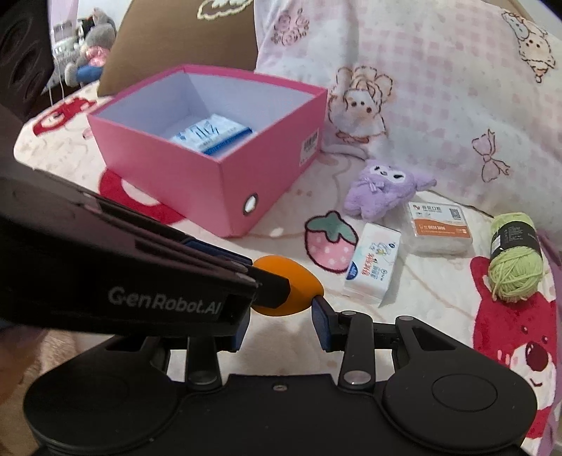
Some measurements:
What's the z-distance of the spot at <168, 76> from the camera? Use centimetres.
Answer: ~36 cm
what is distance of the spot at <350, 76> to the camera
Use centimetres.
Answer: ~31 cm
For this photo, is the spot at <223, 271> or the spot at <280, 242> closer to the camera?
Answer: The spot at <223, 271>
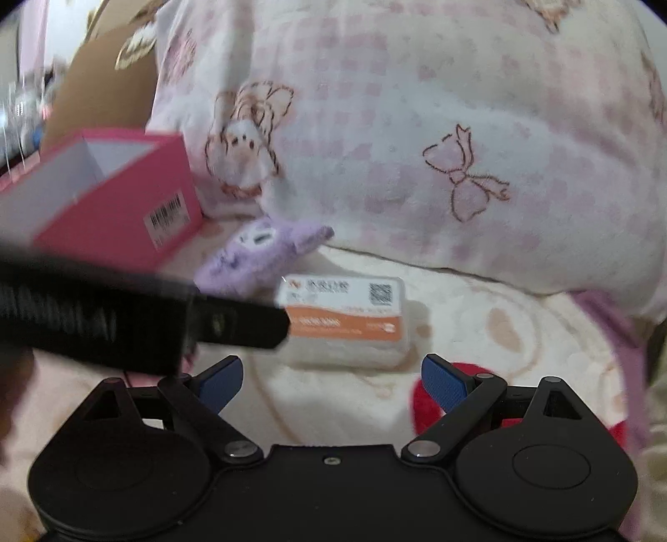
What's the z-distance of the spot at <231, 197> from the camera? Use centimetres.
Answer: ~30 cm
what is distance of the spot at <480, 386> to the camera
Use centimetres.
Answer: ~8 cm
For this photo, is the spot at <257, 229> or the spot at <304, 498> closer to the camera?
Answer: The spot at <304, 498>
